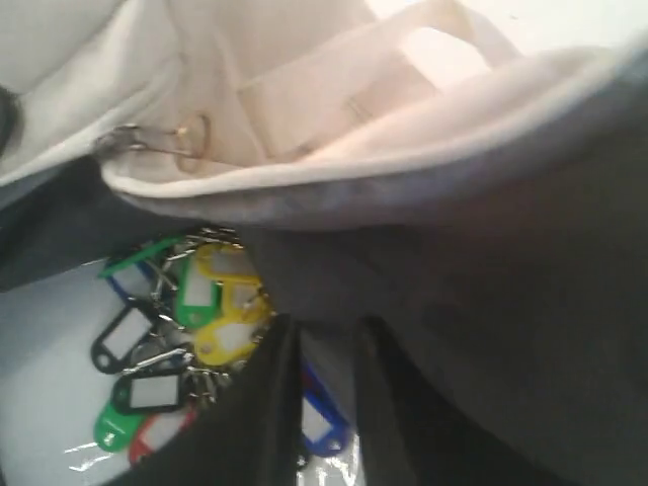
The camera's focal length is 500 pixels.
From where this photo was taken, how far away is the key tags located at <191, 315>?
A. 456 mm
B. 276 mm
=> B
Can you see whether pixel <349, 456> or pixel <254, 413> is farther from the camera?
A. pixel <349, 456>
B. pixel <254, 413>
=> A
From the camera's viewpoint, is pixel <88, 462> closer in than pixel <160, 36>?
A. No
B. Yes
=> A
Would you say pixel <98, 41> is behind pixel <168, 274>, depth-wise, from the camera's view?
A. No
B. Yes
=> A
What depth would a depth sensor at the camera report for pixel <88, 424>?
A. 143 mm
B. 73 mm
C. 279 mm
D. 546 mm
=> C
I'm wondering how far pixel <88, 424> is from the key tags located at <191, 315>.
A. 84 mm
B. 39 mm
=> A
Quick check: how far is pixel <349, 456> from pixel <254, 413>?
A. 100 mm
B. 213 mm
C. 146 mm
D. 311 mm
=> B
